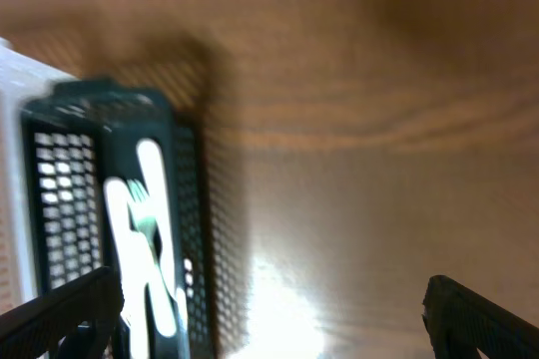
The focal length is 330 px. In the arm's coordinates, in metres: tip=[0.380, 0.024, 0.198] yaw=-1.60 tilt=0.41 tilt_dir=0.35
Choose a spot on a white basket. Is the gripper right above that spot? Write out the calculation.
White basket: pixel (1, 78)
Going straight down, the gripper lands at: (308, 206)
Error right in the image ≈ -0.328 m
Error up in the image ≈ 0.130 m
Image right, in the arm's axes = (cos(yaw), sin(yaw)) = (cos(-1.60), sin(-1.60)) = (-0.029, -1.000)
Image up, in the arm's axes = (-sin(yaw), cos(yaw)) = (1.000, -0.029)
Move = error right · image right + error up · image up = -0.328 · (-0.029, -1.000) + 0.130 · (1.000, -0.029) = (0.140, 0.324) m
Target = tip + move = (0.380, 0.024) + (0.140, 0.324) = (0.520, 0.348) m
Distance to move = √(0.140² + 0.324²) = 0.353 m
Lined up (within 0.02 m)? 0.353 ≥ 0.02, so no
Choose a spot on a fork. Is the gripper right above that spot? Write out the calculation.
Fork: pixel (141, 205)
Going straight down, the gripper lands at: (308, 206)
Error right in the image ≈ -0.162 m
Error up in the image ≈ -0.003 m
Image right, in the arm's axes = (cos(yaw), sin(yaw)) = (cos(-1.60), sin(-1.60)) = (-0.029, -1.000)
Image up, in the arm's axes = (-sin(yaw), cos(yaw)) = (1.000, -0.029)
Move = error right · image right + error up · image up = -0.162 · (-0.029, -1.000) + (-0.003) · (1.000, -0.029) = (0.002, 0.162) m
Target = tip + move = (0.380, 0.024) + (0.002, 0.162) = (0.382, 0.186) m
Distance to move = √(0.002² + 0.162²) = 0.162 m
Lined up (within 0.02 m)? 0.162 ≥ 0.02, so no
